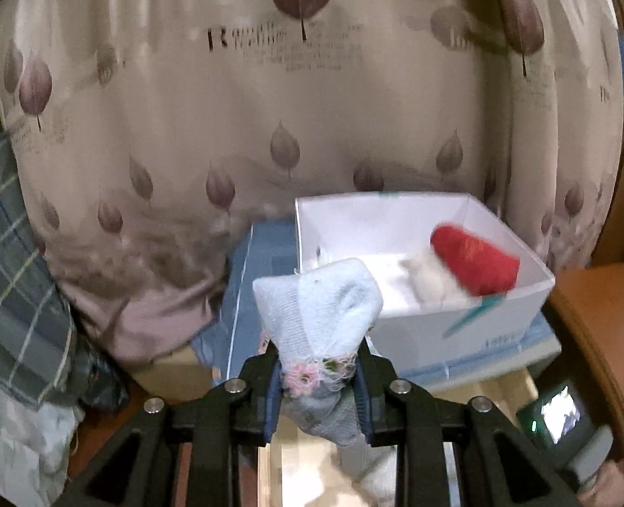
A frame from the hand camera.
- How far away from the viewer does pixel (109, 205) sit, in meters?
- 0.451 m
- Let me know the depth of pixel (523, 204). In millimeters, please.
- 397 mm
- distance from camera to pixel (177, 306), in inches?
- 24.0 in
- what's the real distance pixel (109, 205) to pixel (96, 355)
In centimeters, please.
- 46.9 cm
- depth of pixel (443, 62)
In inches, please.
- 12.8 in
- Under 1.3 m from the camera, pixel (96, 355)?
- Yes
